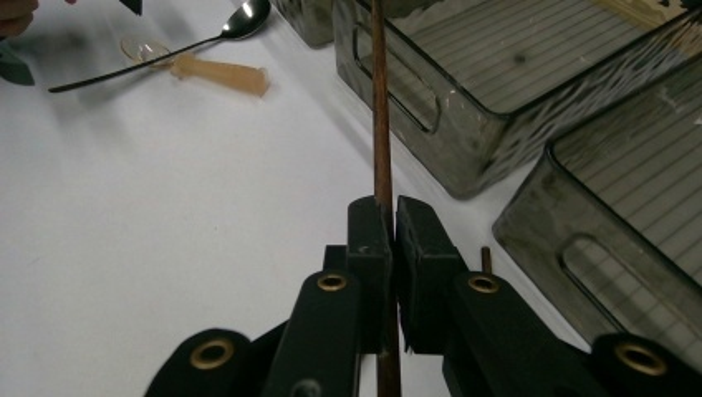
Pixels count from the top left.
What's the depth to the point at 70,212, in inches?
roughly 9.1 in
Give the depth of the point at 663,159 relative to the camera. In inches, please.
roughly 9.0 in
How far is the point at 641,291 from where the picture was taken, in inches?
roughly 5.4 in
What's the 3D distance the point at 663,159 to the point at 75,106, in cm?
roughly 42.2 cm
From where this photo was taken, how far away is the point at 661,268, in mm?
roughly 123 mm
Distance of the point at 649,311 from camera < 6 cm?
no
